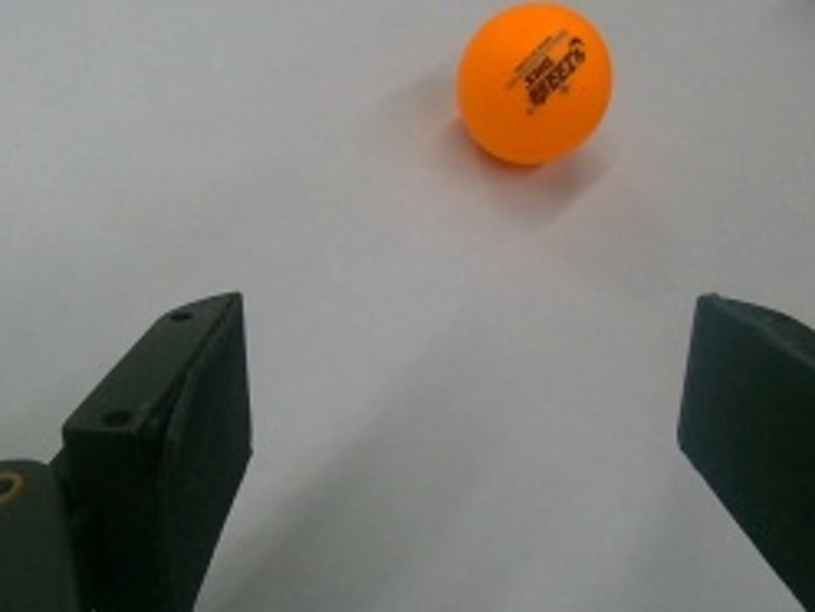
2.1 in wide hole, the orange ball near column 537, row 64 pass or not
yes
